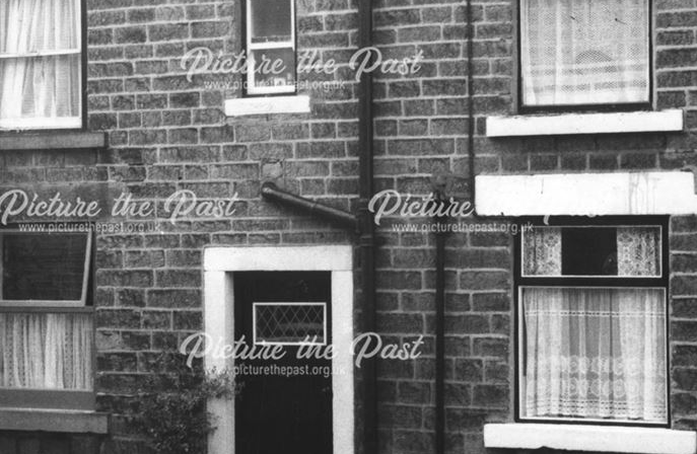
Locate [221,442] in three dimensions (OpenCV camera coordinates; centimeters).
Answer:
(-114, 194, 1140)

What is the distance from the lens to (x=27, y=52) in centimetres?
1209

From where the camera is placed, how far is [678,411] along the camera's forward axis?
33.7 ft

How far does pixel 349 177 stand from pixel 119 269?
2378 mm

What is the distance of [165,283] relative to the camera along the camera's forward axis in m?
11.6

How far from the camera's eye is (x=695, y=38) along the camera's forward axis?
10.3 meters

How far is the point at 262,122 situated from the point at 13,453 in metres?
3.95

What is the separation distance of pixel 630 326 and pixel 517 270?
3.36ft

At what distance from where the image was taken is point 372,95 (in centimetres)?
1099

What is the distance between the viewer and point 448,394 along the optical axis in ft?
35.4

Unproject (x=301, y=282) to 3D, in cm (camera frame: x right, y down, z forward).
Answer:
(-42, 50, 1145)

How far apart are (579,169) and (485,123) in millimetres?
872

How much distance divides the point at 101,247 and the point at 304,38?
8.96 feet

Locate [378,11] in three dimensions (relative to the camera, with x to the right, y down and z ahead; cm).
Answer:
(26, -187, 1102)

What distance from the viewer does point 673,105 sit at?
10.3 metres

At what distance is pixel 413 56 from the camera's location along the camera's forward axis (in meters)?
10.9

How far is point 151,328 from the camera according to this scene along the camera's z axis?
11.6 meters

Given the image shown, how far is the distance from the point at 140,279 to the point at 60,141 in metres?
1.50
